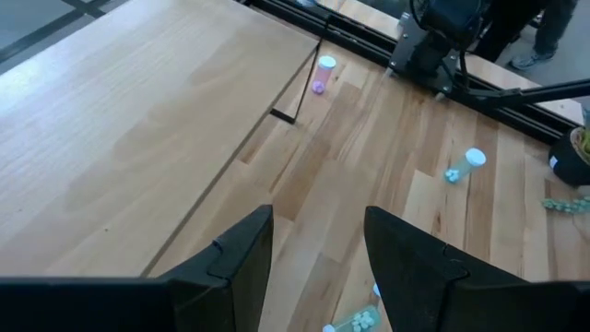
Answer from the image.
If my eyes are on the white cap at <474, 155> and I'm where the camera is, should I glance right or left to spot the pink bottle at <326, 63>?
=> left
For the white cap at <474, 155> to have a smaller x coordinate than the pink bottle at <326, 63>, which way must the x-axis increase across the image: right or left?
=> left
